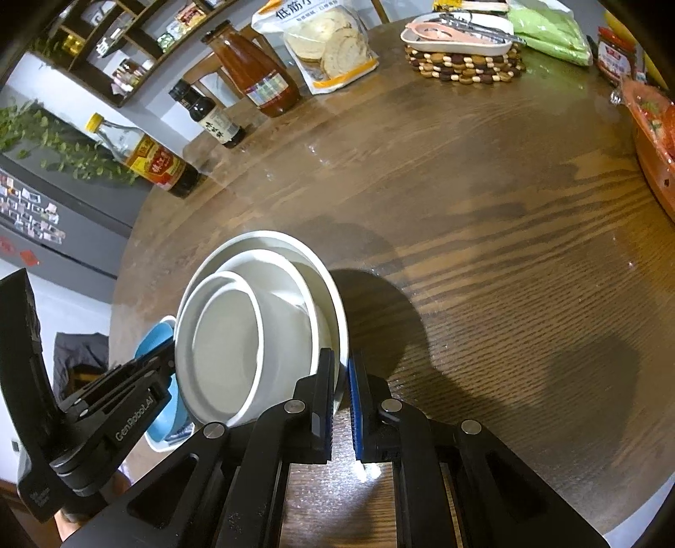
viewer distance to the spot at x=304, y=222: 23 centimetres.
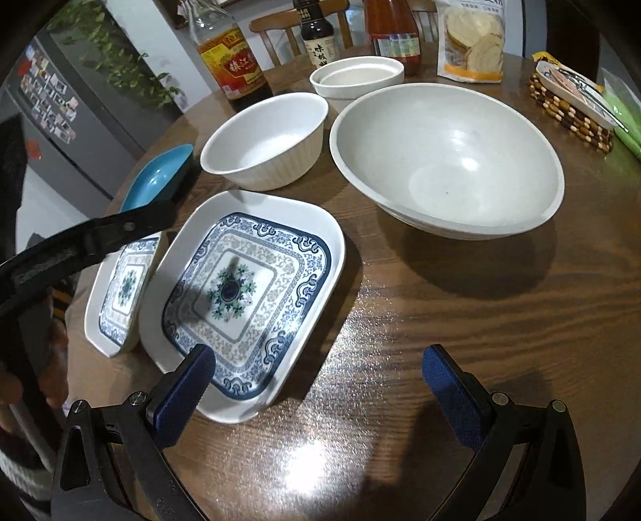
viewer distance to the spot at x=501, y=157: 13 centimetres.
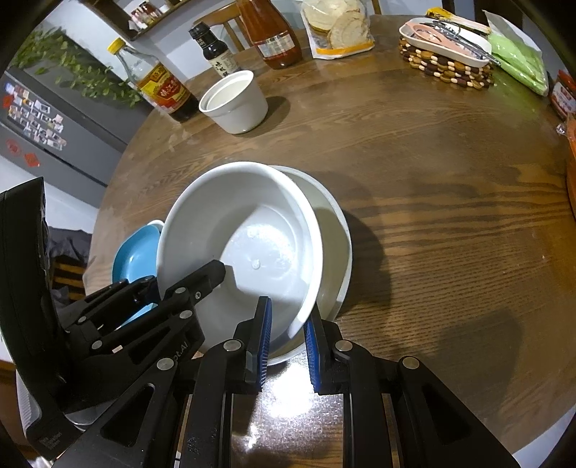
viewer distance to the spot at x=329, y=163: 21 centimetres.
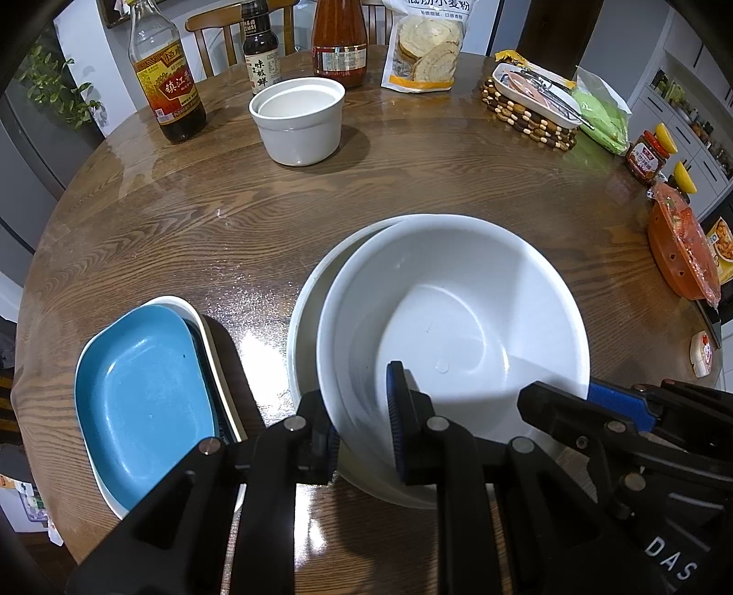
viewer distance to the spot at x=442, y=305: 14 centimetres.
